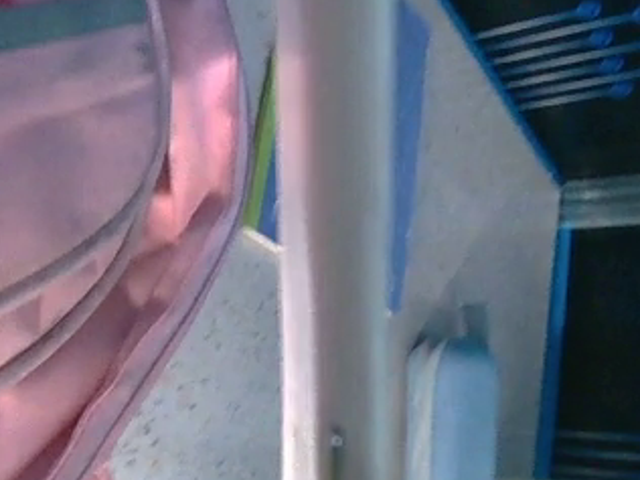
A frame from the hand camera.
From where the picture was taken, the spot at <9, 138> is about 17 centimetres away.
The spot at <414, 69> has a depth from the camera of 54 centimetres.
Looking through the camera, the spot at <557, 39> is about 66 centimetres away.
